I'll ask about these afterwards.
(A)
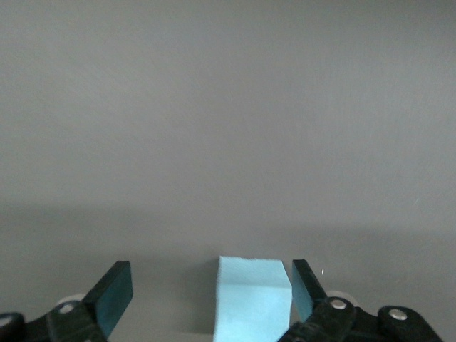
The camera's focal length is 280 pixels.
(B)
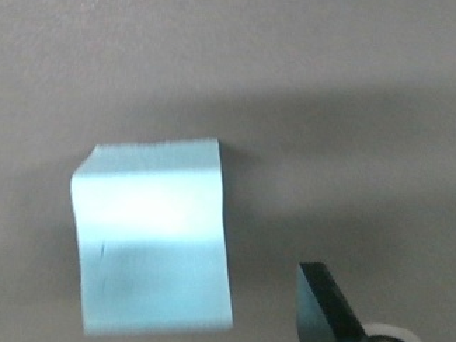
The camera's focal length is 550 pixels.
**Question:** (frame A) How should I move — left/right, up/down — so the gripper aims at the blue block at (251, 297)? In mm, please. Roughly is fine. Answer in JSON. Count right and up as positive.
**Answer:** {"right_mm": 27, "up_mm": -44}

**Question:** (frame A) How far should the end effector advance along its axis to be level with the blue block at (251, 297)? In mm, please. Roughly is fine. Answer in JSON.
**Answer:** {"value_mm": 57}

